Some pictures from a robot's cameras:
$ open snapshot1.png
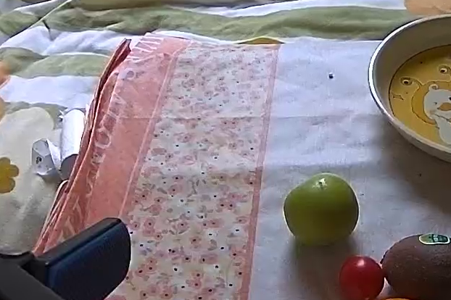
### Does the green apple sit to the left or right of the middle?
right

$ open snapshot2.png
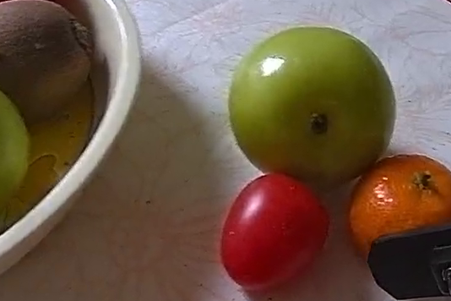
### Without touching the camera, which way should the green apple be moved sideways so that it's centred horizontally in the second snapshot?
left

